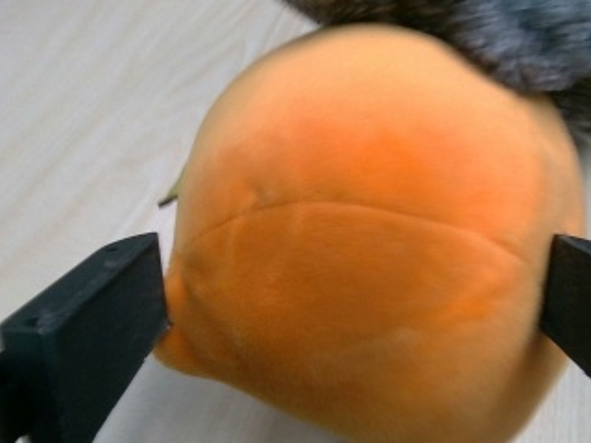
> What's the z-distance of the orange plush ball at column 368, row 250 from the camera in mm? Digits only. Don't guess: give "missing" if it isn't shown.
79
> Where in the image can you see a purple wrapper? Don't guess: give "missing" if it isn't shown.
missing
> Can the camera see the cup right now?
Nope.
